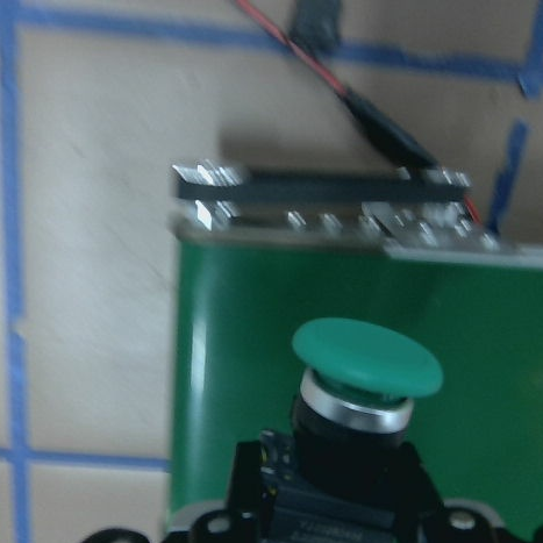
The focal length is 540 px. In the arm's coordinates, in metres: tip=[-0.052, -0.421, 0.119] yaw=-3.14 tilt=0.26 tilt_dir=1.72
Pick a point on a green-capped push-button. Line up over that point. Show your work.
Green-capped push-button: at (362, 355)
Where the gripper would land: (293, 294)
Offset right in the image ≈ 0.009 m
Offset up in the image ≈ 0.043 m (measured in the arm's xy plane; from this camera angle, the point appears below the landing spot)
Image right, in the arm's axes = (cos(yaw), sin(yaw)) = (cos(-3.14), sin(-3.14)) = (-1.000, -0.002)
Image up, in the arm's axes = (-sin(yaw), cos(yaw)) = (0.002, -1.000)
Move = offset right * image right + offset up * image up = 0.009 * (-1.000, -0.002) + 0.043 * (0.002, -1.000) = (-0.009, -0.043) m
Goal = tip + move = (-0.052, -0.421) + (-0.009, -0.043) = (-0.061, -0.464) m
Distance to move = sqrt((-0.009)^2 + (-0.043)^2) = 0.044 m
Lined up before moving (within 0.02 m)? 0.044 >= 0.02, so no
